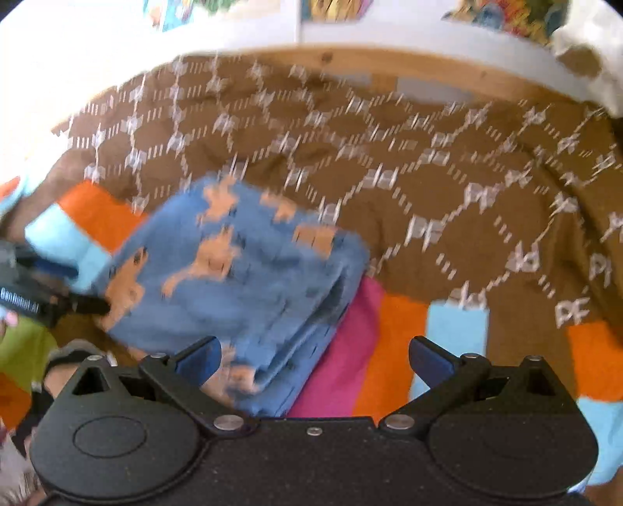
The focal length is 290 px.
depth check: the spot at pixel <388, 301> beyond the wooden bed rail at <428, 69>? Answer yes or no.

No.

Tell me the distance between the camera and the spot at pixel <278, 240>. Round it.

Approximately 0.24 metres.

Let me know the depth of the spot at pixel <285, 176>. Round it.

Approximately 0.33 metres.

What's the depth to the spot at pixel <133, 131>? Round it.

Approximately 0.33 metres.

The spot at pixel <502, 207> or the spot at pixel <195, 137>, which one's closer?

The spot at pixel <502, 207>.

Please estimate how far the wooden bed rail at <428, 69> lies from the spot at pixel <278, 240>. Round it.

Approximately 0.41 metres.

